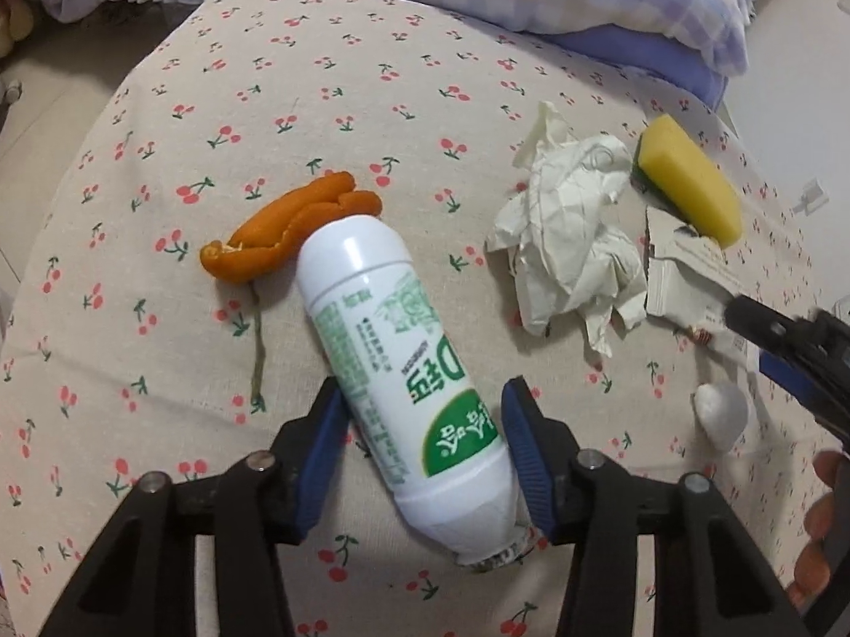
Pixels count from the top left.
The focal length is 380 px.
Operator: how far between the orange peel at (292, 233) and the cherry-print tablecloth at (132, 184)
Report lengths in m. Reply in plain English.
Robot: The distance from the orange peel at (292, 233) to the cherry-print tablecloth at (132, 184) is 0.099 metres.
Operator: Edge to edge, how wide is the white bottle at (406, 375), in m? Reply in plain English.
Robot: The breadth of the white bottle at (406, 375) is about 0.037 metres.
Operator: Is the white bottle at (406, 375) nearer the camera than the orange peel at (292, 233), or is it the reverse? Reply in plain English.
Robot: Comparing the white bottle at (406, 375) with the orange peel at (292, 233), the nearer to the camera is the white bottle.
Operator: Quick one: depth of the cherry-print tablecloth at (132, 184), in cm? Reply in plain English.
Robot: The cherry-print tablecloth at (132, 184) appears at a camera distance of 13.6 centimetres.
